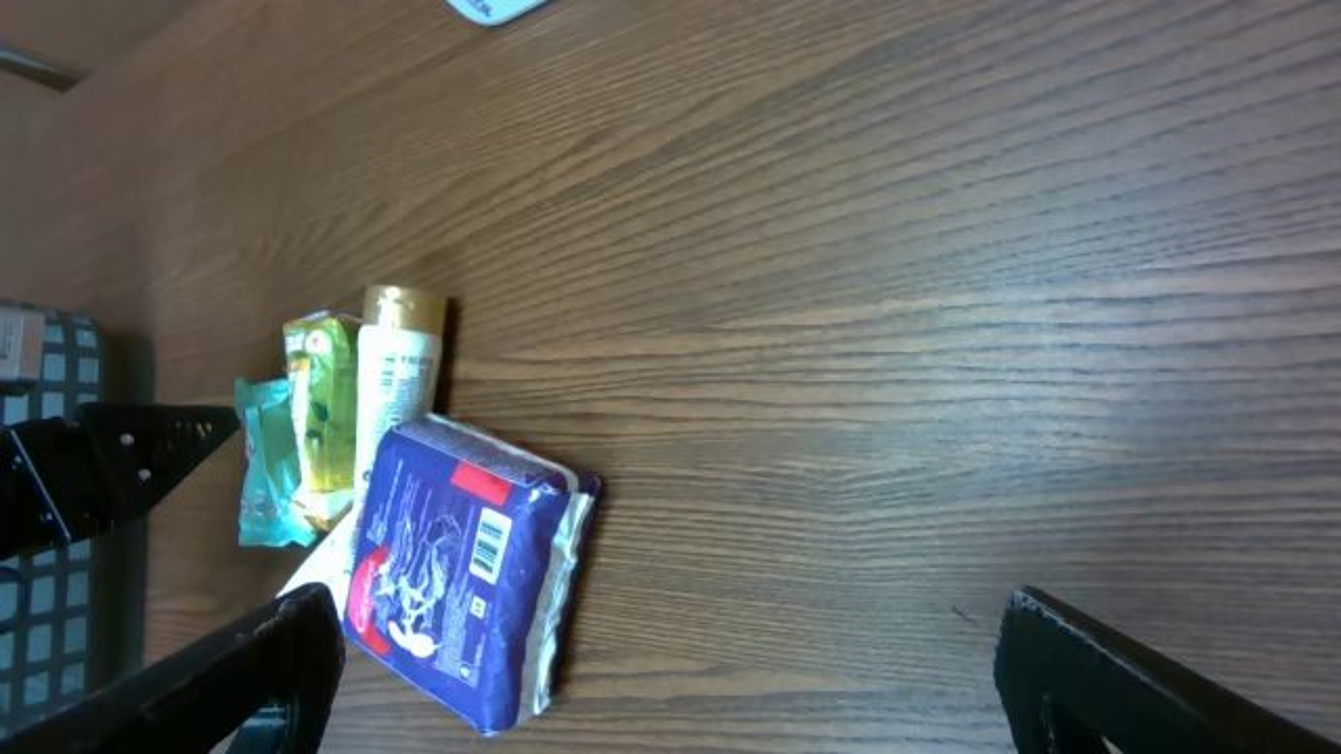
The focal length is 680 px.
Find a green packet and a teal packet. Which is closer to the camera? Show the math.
Green packet: pixel (323, 334), depth ≈ 42.4 cm
Teal packet: pixel (273, 524), depth ≈ 46.8 cm
Comparison: 42.4 < 46.8
Closer to the camera: green packet
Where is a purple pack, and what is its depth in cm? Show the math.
Pixel: (476, 512)
Edges: (434, 696), (494, 439)
Span in the image = sqrt((494 - 434)^2 + (696 - 439)^2) = 264 px
True span ≈ 13.1 cm
Depth = focal length * true span / span in the image = 680 * 13.1 / 264 = 33.7 cm
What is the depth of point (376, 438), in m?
0.39
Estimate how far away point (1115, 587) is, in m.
0.25
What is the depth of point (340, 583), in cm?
39.0
